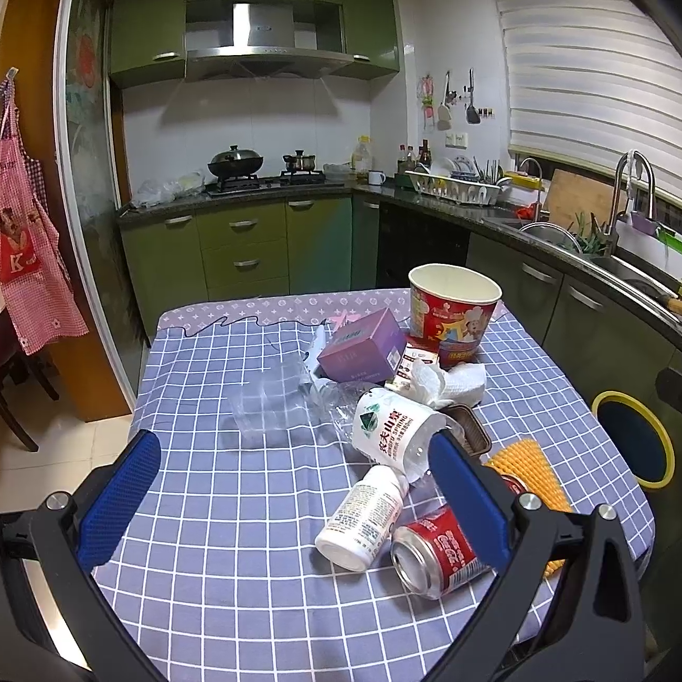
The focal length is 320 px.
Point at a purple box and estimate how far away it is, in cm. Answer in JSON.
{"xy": [362, 344], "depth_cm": 33.0}
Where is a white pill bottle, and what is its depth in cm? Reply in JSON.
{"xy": [362, 517], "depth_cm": 20.2}
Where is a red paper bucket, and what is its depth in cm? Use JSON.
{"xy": [454, 312], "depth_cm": 35.9}
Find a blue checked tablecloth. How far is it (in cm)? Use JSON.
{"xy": [213, 504], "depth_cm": 26.0}
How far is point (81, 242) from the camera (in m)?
0.874
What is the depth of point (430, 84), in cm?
135.3
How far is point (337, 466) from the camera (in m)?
0.292
